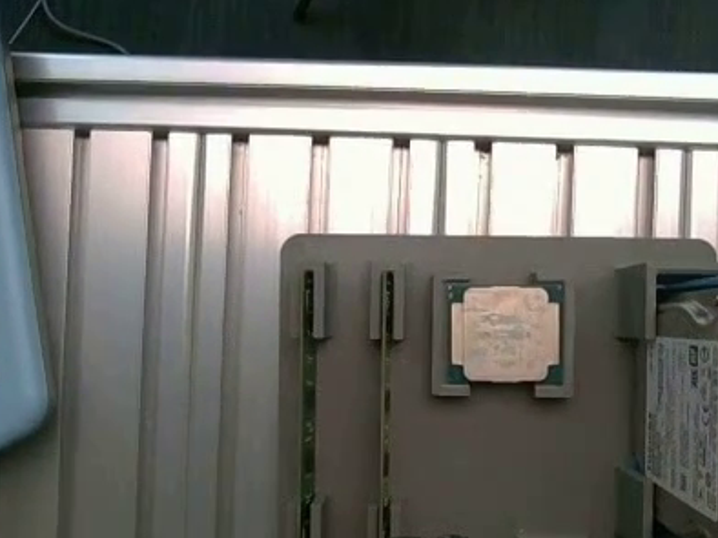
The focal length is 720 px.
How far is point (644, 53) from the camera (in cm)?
115.6
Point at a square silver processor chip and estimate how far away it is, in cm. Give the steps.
Pixel: (503, 325)
Edges: (451, 334), (560, 334)
Apparent size = 560 - 451 = 109 px
Physical size ~ 5.0 cm
Depth = focal length * physical size / apparent size = 720 * 5.0 / 109 = 33.0 cm
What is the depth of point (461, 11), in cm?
116.5
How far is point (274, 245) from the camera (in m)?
0.35
